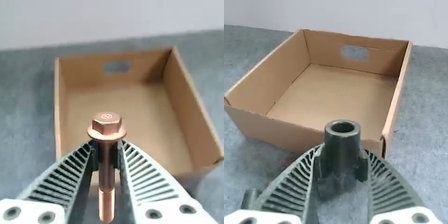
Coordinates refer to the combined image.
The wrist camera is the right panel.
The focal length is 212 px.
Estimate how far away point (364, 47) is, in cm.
33.7
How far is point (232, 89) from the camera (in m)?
0.237
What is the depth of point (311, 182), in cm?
9.4
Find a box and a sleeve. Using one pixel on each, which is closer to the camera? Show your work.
Box: pixel (266, 81), depth ≈ 28.9 cm
Sleeve: pixel (341, 140), depth ≈ 10.3 cm
Comparison: 10.3 < 28.9
Closer: sleeve
